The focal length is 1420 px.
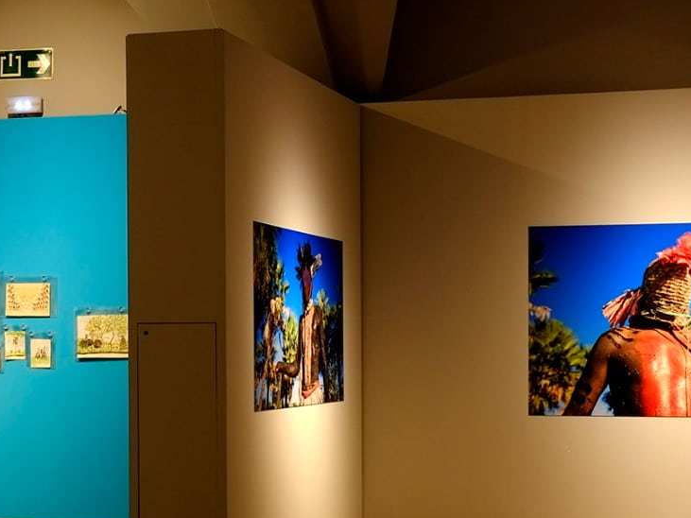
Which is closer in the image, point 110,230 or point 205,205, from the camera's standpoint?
point 205,205

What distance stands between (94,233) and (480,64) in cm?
417

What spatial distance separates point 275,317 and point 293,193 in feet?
3.81

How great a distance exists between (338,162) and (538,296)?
7.29 ft

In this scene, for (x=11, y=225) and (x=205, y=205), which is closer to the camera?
(x=205, y=205)

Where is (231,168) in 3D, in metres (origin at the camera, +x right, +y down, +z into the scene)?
(-0.84, -0.66, 10.60)

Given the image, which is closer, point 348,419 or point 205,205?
point 205,205

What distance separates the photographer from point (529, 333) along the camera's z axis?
13.2 meters

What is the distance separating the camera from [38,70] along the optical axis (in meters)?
15.7

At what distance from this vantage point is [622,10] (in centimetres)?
1380

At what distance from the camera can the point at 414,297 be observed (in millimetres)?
13578

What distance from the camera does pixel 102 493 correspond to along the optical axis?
45.5ft

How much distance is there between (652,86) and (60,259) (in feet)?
19.8

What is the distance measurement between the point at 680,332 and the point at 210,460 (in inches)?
187

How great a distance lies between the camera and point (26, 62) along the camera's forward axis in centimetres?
1577

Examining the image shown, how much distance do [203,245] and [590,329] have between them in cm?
419

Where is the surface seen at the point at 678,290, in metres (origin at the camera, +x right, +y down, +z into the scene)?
(3.00, 0.28, 12.77)

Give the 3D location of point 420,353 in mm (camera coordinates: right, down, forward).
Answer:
(712, 905, 13518)

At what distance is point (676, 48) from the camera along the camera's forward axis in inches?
536

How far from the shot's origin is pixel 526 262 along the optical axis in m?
13.2

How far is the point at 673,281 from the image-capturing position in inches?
504
